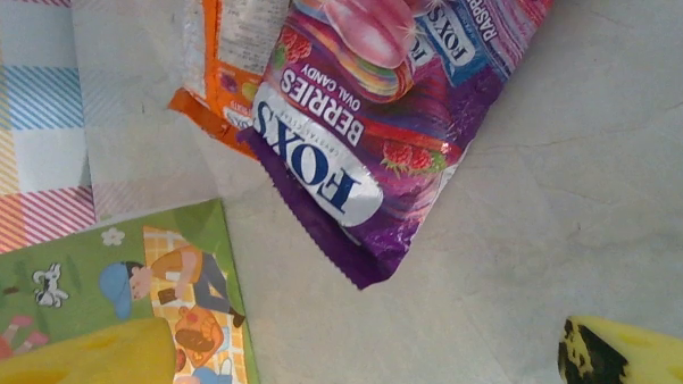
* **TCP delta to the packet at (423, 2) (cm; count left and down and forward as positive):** (-2, -6, +12)
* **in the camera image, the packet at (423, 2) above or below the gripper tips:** above
